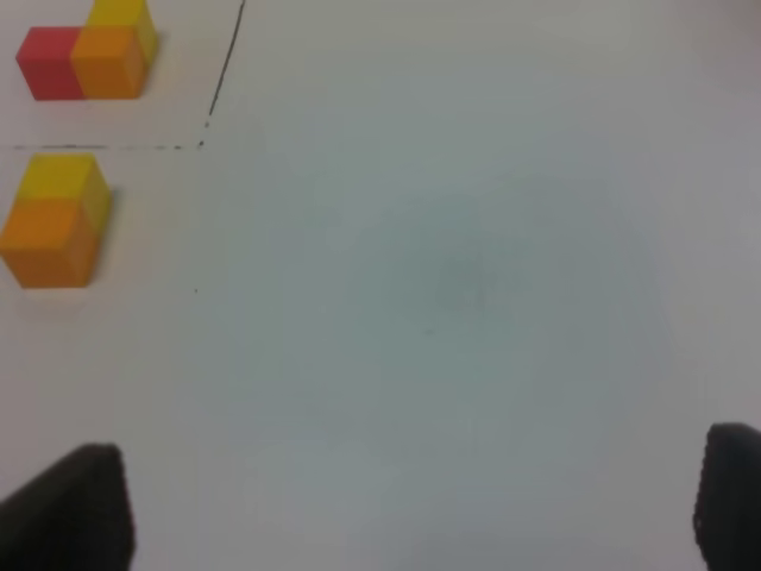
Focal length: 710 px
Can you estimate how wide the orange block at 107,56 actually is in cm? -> Approximately 5.3 cm.
